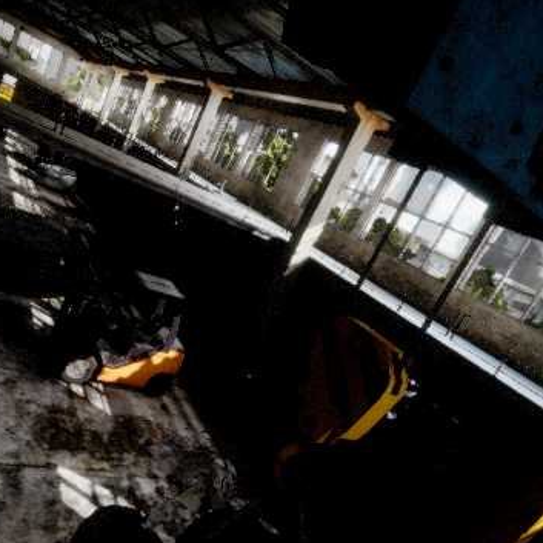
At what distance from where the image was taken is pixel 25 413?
8044mm

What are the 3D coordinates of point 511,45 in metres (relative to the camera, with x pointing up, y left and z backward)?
(0.64, -0.69, -1.54)

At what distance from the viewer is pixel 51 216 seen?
70.2ft

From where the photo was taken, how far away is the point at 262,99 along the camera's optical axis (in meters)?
23.7

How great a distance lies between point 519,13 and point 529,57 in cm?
14

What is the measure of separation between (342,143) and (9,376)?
9245mm

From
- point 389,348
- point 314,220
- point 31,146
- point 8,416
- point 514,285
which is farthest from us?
point 514,285

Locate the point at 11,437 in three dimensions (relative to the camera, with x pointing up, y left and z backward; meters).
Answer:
(-2.63, 4.10, -7.32)

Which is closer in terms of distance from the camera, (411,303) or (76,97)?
(411,303)

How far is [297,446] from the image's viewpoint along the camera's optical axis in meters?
2.32

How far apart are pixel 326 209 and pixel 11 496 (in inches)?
374

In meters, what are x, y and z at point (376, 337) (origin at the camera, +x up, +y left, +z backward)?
(-0.30, -0.45, -2.13)

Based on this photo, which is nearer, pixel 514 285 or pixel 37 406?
pixel 37 406

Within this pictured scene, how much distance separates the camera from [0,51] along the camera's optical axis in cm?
6253

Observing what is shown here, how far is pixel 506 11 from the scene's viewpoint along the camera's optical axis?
1.49 metres

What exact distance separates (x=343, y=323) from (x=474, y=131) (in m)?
1.01

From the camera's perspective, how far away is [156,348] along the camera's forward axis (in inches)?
407

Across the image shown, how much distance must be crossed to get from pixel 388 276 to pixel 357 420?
41.5 feet

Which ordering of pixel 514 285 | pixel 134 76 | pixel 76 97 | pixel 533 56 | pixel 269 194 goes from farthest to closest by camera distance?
pixel 514 285 > pixel 76 97 > pixel 134 76 > pixel 269 194 > pixel 533 56

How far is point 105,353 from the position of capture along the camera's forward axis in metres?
9.88

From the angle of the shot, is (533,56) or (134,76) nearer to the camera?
(533,56)

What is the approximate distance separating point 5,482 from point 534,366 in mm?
10054

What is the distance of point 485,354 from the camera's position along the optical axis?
10924 millimetres
